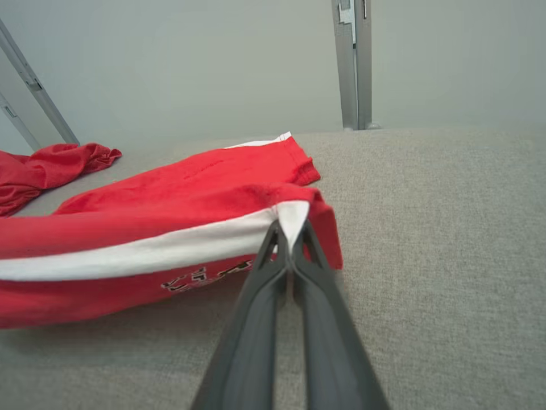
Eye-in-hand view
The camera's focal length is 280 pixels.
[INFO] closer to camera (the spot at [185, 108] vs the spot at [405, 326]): the spot at [405, 326]
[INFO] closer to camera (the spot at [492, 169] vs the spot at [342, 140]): the spot at [492, 169]
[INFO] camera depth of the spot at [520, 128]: 0.297 m
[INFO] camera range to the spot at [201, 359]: 0.171 m
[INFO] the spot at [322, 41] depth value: 0.559 m
